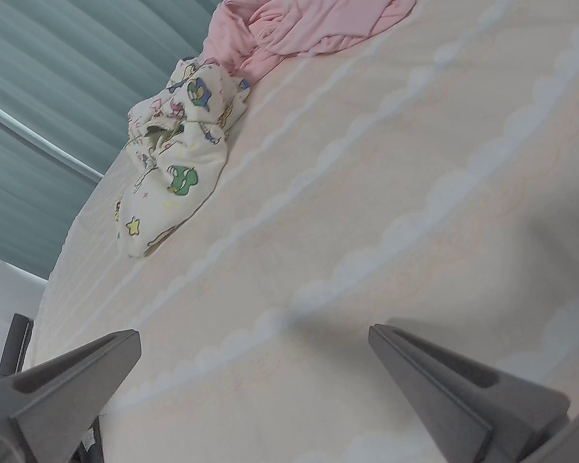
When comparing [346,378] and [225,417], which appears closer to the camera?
[346,378]

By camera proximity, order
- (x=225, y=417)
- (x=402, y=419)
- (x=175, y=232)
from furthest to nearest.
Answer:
(x=175, y=232)
(x=225, y=417)
(x=402, y=419)

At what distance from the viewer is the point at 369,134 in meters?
0.156

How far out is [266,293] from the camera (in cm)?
15.2

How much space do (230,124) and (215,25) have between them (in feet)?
0.504

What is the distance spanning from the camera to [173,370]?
0.169 m

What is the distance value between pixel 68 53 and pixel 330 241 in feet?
5.562

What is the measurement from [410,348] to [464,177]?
0.084 meters

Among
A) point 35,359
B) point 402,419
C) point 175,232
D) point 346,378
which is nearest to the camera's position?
point 402,419

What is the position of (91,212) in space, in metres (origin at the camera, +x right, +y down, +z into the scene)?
(-0.797, -0.064, 0.820)

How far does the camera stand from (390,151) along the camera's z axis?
0.464ft

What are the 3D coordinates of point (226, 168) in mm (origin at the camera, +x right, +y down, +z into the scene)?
(-66, -66, 253)

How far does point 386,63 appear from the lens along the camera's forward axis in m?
0.173

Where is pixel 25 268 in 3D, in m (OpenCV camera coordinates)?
(-2.561, 0.446, 1.646)

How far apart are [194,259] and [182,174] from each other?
0.315 feet

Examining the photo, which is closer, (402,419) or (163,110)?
(402,419)

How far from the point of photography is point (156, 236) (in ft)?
0.833

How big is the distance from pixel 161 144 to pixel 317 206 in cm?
27.7

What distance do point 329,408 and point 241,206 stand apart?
0.156 meters

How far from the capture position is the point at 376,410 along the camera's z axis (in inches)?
3.63

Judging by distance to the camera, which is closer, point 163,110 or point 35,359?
point 163,110

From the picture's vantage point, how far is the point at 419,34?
0.531 ft

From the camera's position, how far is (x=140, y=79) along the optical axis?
43.85 inches
